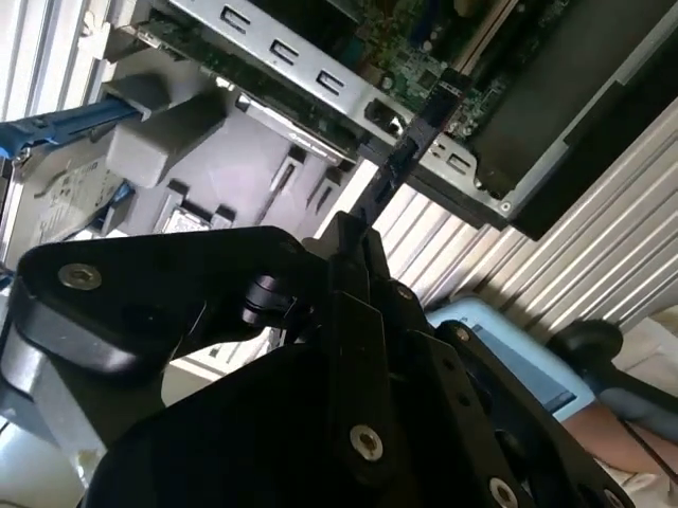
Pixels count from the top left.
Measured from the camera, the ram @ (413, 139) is 0.146 m away.
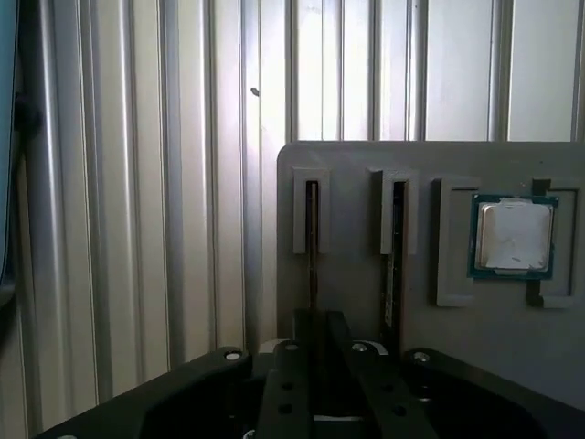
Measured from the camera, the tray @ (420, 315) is 0.169 m away.
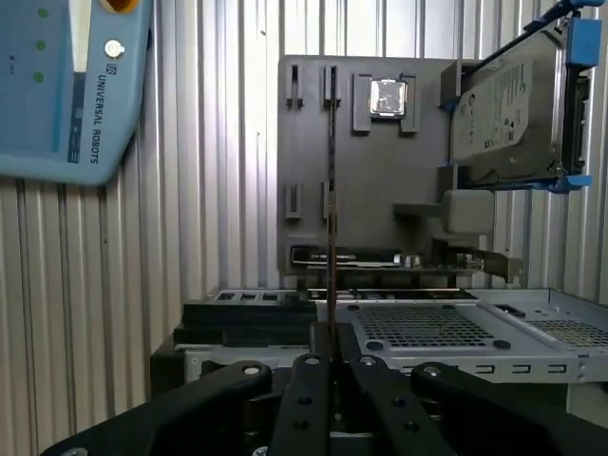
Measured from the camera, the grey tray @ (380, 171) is 0.367 m away.
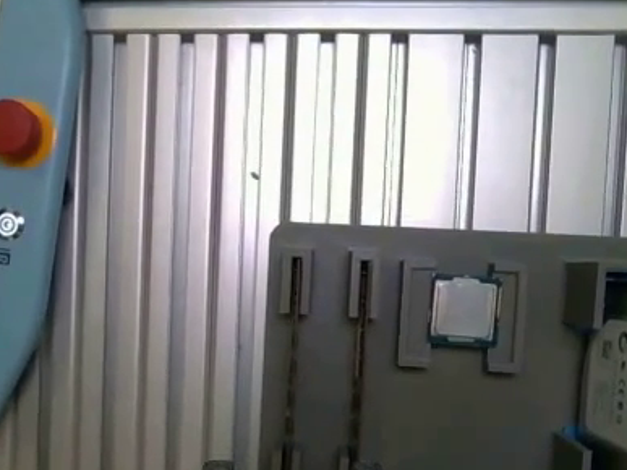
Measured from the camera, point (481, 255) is 0.354 m away.
